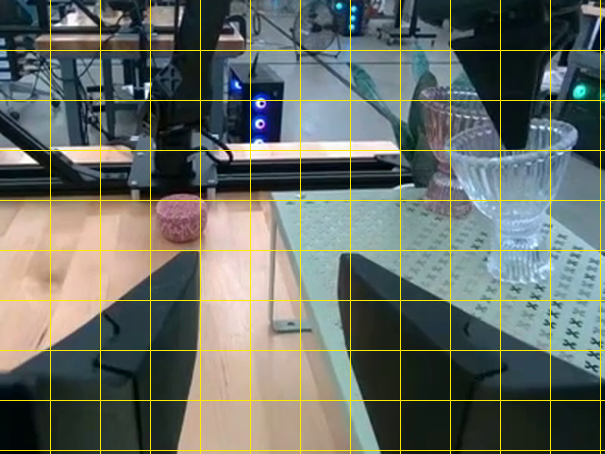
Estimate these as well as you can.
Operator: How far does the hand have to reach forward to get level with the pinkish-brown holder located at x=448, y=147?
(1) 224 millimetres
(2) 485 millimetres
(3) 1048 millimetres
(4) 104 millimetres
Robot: 1
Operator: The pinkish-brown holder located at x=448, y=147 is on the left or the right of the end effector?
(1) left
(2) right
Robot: 2
